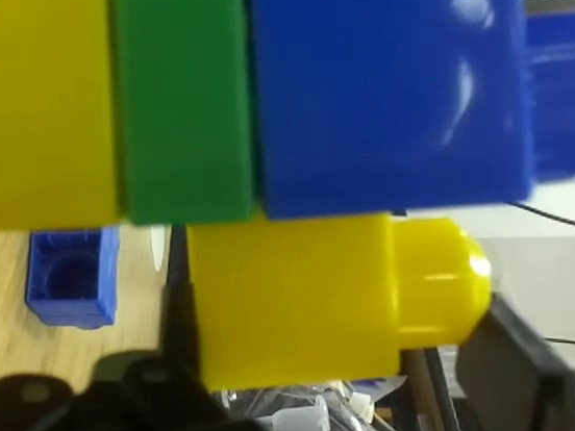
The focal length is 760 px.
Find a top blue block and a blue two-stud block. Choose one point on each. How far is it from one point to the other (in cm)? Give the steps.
Top blue block: pixel (395, 129), depth ≈ 11.0 cm
Blue two-stud block: pixel (71, 254), depth ≈ 33.3 cm
Difference across the image ≈ 8.8 cm
Depth difference = 33.3 − 11.0 = 22.3 cm
Straight-line distance = √(difference across the image² + depth difference²) = √(8.8² + 22.3²) = 24.0 cm
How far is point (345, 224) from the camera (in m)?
0.140
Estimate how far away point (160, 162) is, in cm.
11.7
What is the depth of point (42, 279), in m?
0.328
